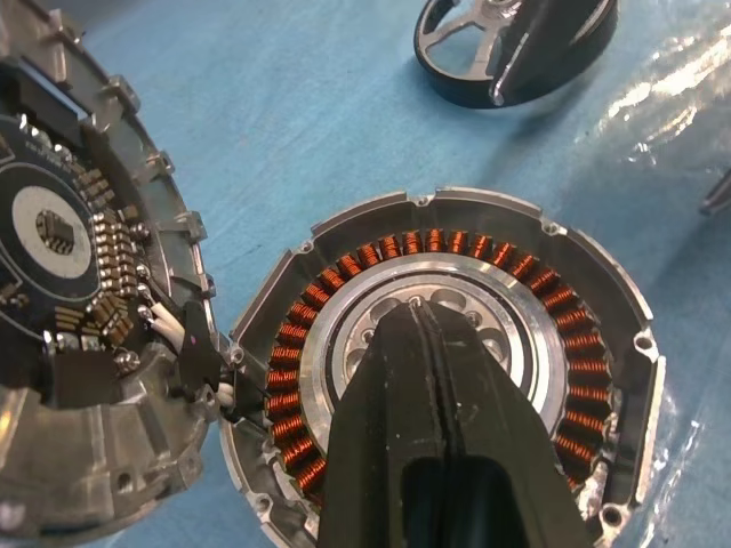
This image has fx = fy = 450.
Give me the depth of the hinged lid at (81, 287).
=> It's about 7.8 centimetres away.
Estimate the camera's range to the point at (465, 399).
=> I'd estimate 6.4 centimetres.
Of the point at (322, 290) and the motor housing at (545, 356), which sits deeper in the scene?
=> The point at (322, 290), I'd say.
Along the viewing direction, how far away is the point at (440, 379)?
=> I'd say 6.7 centimetres.
